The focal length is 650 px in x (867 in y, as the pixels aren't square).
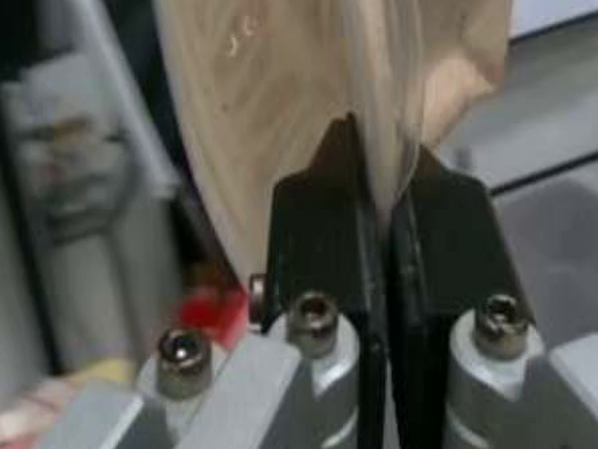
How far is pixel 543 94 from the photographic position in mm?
2911

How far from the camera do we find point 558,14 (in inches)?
103.50

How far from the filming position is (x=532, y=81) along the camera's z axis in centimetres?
288.8

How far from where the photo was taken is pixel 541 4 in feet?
8.535

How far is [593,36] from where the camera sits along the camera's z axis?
2.884 metres
